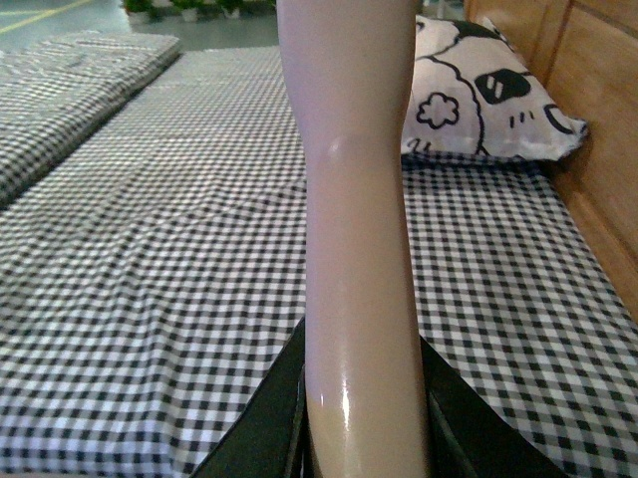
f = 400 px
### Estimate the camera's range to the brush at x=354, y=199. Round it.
9 cm

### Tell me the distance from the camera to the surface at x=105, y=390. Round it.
43 cm

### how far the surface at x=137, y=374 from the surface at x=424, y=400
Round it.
45 cm

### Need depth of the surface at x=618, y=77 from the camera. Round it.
54 cm

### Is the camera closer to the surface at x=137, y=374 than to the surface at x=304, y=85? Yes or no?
no

